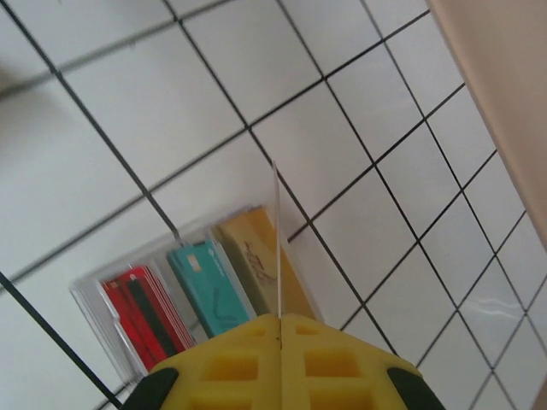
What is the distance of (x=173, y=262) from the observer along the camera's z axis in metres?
0.22

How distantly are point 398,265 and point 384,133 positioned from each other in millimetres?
140

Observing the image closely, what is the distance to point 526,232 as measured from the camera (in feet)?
1.53

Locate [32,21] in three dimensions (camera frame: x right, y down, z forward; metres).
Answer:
(-0.160, -0.124, 0.222)

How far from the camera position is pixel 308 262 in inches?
11.95

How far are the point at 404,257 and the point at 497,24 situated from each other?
0.30 meters

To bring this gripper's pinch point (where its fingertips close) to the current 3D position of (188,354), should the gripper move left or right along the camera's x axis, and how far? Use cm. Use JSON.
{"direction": "left", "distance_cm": 1.9}

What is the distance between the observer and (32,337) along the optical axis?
208 millimetres

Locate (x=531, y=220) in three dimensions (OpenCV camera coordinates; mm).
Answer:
(366, 17, 475)

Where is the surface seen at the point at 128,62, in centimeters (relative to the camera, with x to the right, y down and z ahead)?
(-10.7, -10.8, 24.7)

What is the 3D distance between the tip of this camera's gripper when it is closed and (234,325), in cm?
12.9

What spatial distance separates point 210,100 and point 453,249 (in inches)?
12.55

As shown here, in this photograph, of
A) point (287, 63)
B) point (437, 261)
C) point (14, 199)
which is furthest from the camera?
point (437, 261)

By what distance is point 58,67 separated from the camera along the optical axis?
0.743 ft

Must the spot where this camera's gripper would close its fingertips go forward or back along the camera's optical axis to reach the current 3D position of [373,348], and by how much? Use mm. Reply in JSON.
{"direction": "back", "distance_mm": 24}

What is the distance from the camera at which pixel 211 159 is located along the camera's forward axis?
270 millimetres

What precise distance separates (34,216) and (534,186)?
0.58m

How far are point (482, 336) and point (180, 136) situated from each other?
415 millimetres

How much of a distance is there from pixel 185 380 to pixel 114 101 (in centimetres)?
23.2

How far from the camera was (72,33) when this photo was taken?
0.760 ft

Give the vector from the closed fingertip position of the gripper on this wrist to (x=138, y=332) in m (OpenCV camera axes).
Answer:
(-0.083, 0.040, 0.109)

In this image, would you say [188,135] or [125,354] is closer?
[125,354]

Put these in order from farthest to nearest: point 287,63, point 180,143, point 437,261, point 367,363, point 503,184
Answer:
point 503,184 → point 437,261 → point 287,63 → point 180,143 → point 367,363

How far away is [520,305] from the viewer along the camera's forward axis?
0.45 m

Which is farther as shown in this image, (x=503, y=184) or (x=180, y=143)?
(x=503, y=184)

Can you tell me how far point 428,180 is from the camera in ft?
1.26

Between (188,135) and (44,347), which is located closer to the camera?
(44,347)
